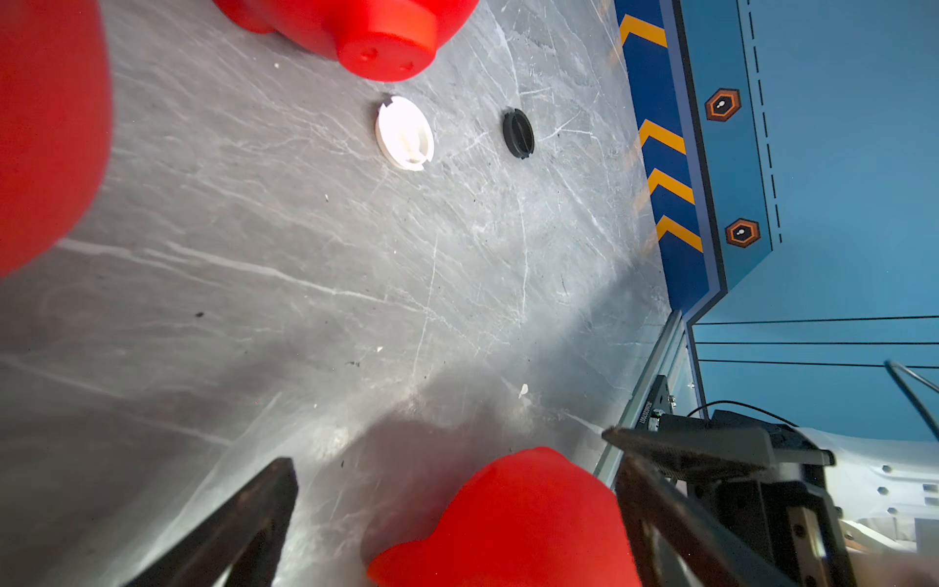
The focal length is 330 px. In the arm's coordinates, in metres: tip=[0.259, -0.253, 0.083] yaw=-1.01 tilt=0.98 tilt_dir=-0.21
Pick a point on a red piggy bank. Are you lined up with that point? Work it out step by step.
Red piggy bank: pixel (383, 37)
Spot straight below the gripper: (343, 432)
Offset right in the picture ≈ -0.026 m, ignoring height (the point only appears right of the landing spot because of the viewpoint)
Offset up in the picture ≈ 0.124 m
Picture right, in the arm's axes = (cos(yaw), sin(yaw)) = (cos(-1.01), sin(-1.01)) = (0.532, -0.847)
Picture up, in the arm's axes = (-sin(yaw), cos(yaw)) = (0.847, 0.532)
Move = offset right · picture right + offset up · picture up = -0.026 · (0.532, -0.847) + 0.124 · (0.847, 0.532) = (0.091, 0.088) m
Target = tip + move = (0.259, -0.253) + (0.091, 0.088) = (0.350, -0.165) m
Length of the move = √(0.091² + 0.088²) = 0.127 m
Lined up (within 0.02 m)? 0.127 ≥ 0.02, so no
